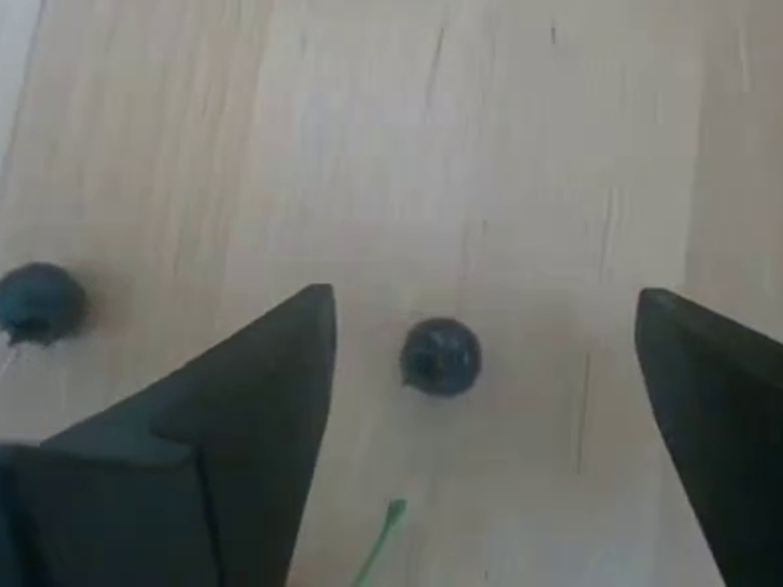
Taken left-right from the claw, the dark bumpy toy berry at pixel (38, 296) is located 8.1cm left.
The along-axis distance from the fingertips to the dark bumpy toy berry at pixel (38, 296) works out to 1.0cm.
